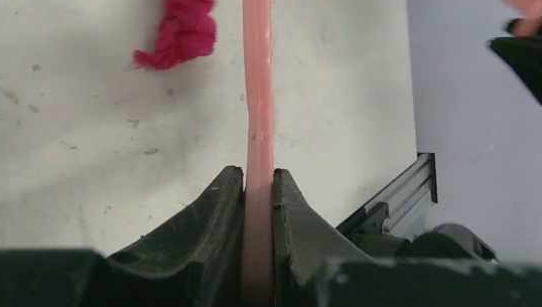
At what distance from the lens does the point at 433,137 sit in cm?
75.0

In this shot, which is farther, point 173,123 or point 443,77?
point 443,77

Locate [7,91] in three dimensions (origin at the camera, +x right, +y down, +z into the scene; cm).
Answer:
(-14.0, -3.3, 22.9)

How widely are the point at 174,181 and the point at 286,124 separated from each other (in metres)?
0.145

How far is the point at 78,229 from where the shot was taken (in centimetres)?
26.6

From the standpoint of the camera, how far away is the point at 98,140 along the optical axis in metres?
0.272

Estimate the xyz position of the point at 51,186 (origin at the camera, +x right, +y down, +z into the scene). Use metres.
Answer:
(-0.126, 0.019, 0.251)

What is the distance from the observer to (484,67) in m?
0.667

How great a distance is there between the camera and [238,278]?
0.348ft

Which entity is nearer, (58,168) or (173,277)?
(173,277)

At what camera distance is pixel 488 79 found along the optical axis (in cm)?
66.8

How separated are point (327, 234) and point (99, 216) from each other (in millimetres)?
222

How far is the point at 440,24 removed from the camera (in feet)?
2.242

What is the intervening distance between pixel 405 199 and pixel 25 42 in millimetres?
586

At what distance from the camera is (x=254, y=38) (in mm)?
154

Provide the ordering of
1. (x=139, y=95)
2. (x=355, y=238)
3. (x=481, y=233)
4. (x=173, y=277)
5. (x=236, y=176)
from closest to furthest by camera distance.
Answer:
1. (x=173, y=277)
2. (x=236, y=176)
3. (x=139, y=95)
4. (x=355, y=238)
5. (x=481, y=233)

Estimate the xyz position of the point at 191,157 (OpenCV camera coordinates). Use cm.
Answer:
(-6.0, 0.3, 33.4)

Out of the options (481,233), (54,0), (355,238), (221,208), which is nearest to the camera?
(221,208)

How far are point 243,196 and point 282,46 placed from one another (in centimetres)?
31.5

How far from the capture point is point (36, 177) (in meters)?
0.244

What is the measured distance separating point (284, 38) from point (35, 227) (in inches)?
10.76

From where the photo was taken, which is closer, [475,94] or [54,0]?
[54,0]

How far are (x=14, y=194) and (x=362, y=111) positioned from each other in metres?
0.419
